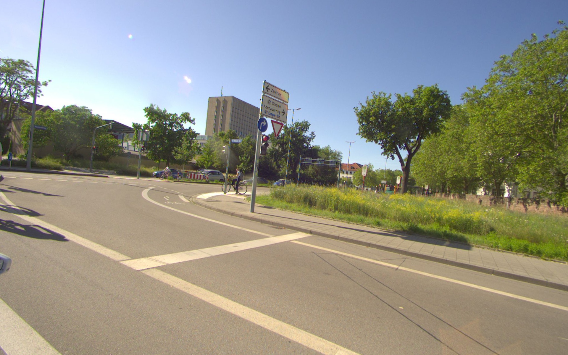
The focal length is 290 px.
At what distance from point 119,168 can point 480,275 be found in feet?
161

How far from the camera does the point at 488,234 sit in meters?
10.6

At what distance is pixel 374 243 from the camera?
869 centimetres

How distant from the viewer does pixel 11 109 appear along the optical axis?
2156 inches

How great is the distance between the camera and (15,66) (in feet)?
162

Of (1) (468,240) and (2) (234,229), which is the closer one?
(2) (234,229)

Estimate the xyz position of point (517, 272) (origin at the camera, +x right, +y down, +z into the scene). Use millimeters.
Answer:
(5626, 2042, 7080)

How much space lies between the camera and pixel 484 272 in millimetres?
7189

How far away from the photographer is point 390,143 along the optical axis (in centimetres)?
2473

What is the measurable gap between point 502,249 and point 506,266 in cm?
218

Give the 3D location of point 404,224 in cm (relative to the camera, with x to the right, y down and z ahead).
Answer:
(473, 149, 1158)

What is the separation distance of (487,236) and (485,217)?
1.93 metres

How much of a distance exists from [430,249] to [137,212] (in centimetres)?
926

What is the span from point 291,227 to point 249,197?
26.4 feet

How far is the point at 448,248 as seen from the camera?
9125 millimetres

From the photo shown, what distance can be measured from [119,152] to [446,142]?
49.4m

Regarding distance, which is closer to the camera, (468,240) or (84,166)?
(468,240)

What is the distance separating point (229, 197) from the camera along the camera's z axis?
17448 mm

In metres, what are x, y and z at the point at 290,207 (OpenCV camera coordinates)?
(0.24, 1.03, 14.19)

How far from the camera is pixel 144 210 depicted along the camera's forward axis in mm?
10169

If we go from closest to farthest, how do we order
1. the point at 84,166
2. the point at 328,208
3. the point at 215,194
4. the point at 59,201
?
the point at 59,201 → the point at 328,208 → the point at 215,194 → the point at 84,166

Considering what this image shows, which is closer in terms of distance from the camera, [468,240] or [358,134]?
[468,240]

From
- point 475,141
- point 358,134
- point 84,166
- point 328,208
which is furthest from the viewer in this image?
point 84,166
